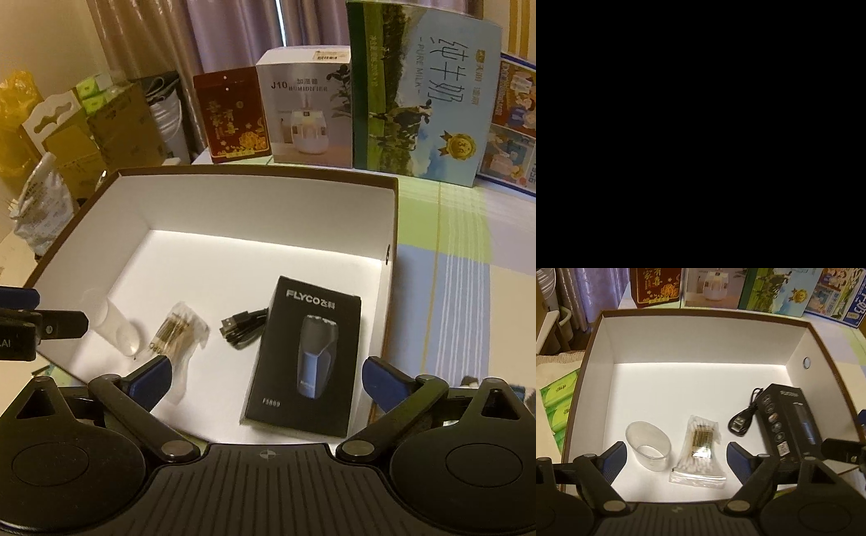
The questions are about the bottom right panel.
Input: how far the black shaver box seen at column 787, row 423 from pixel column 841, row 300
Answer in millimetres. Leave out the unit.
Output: 517
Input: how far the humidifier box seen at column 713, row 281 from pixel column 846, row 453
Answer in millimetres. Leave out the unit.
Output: 418
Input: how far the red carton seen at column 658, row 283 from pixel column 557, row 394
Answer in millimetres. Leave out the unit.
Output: 394
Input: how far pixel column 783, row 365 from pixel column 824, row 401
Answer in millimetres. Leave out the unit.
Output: 134
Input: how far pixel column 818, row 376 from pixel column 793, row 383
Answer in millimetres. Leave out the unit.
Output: 74
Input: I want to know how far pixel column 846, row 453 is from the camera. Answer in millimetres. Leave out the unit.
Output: 140
